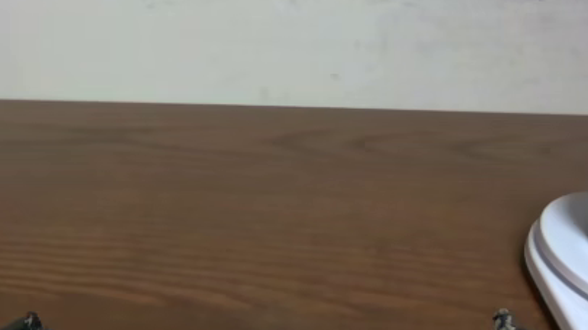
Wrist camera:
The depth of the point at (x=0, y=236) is 36.5 cm.
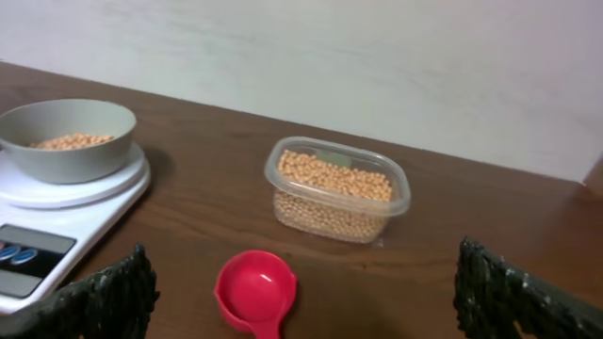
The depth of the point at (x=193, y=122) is 54.3 cm.
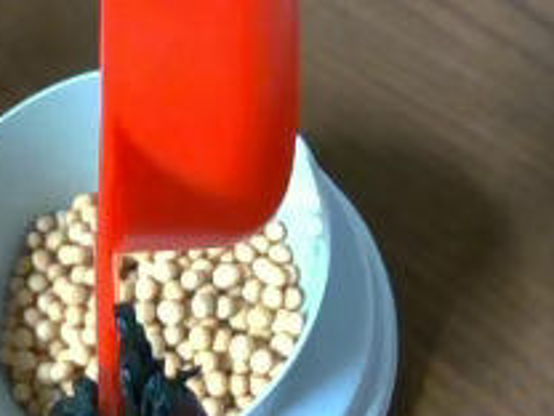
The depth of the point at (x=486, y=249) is 29.9 cm.
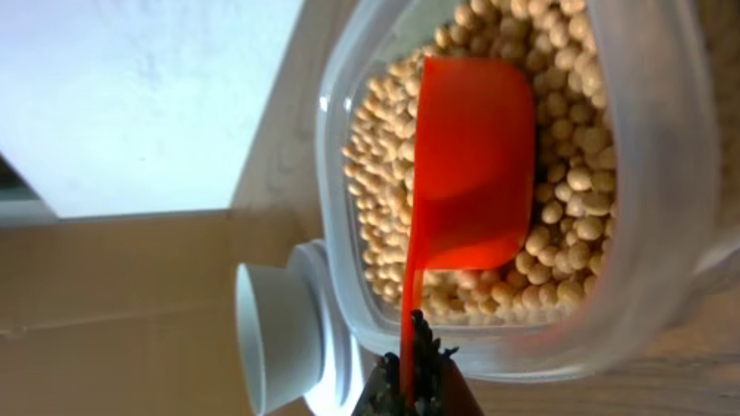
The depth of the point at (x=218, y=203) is 112.6 cm.
